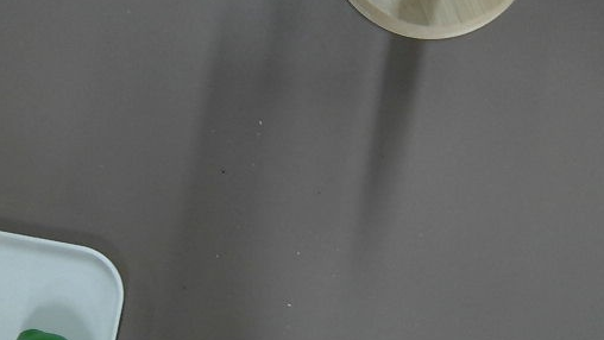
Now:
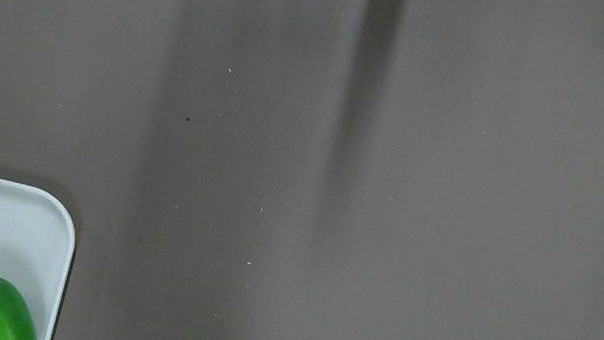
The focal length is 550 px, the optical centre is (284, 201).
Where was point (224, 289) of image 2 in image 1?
[266, 331]
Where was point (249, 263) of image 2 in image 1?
[289, 305]
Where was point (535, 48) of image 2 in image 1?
[550, 84]
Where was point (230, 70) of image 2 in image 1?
[260, 123]
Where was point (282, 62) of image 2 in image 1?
[309, 112]
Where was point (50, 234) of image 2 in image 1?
[99, 289]
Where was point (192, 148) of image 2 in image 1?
[228, 198]
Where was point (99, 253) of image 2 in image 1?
[146, 304]
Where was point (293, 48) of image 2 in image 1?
[319, 98]
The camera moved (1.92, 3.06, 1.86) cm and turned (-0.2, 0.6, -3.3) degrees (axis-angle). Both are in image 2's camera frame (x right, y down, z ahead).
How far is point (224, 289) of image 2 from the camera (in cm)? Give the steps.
Same point in image 1: (266, 331)
Lens distortion: small
Without the rotation = (266, 331) rotated by (0.2, -0.6, 3.3) degrees = (253, 328)
Parallax in y = 328 - 289 = 39 px
Pixels from centre = 328 - 201 = 127 px
Depth = (focal length · move down - pixels from centre · move ahead) / parallax = (550 · 3.06 - 127 · 1.86) / 39 = (1683 - 236.22) / 39 = 1446.78 / 39 = 37.1 cm
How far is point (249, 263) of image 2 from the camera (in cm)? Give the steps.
Same point in image 1: (289, 305)
Lens distortion: small
Without the rotation = (289, 305) rotated by (0.2, -0.6, 3.3) degrees = (277, 303)
Parallax in y = 303 - 263 = 40 px
Pixels from centre = 303 - 201 = 102 px
Depth = (focal length · move down - pixels from centre · move ahead) / parallax = (550 · 3.06 - 102 · 1.86) / 40 = (1683 - 189.72) / 40 = 1493.28 / 40 = 37.3 cm
